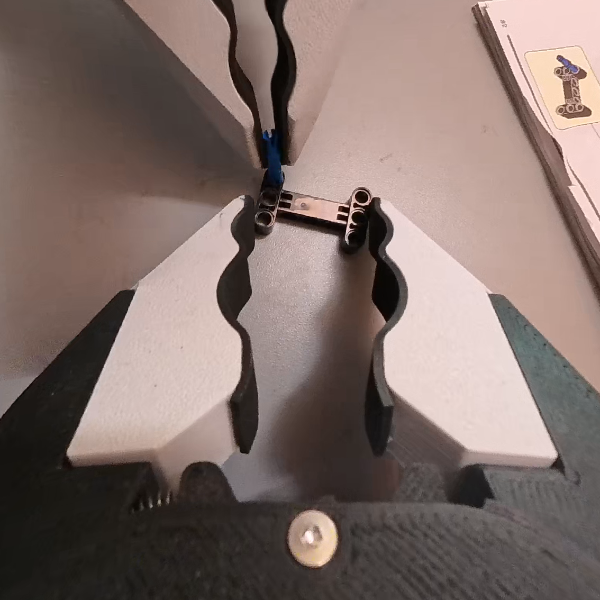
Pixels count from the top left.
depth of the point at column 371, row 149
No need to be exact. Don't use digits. sixteen centimetres
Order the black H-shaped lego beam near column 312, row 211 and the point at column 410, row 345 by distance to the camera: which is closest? the point at column 410, row 345
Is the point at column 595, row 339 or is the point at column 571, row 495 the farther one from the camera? the point at column 595, row 339
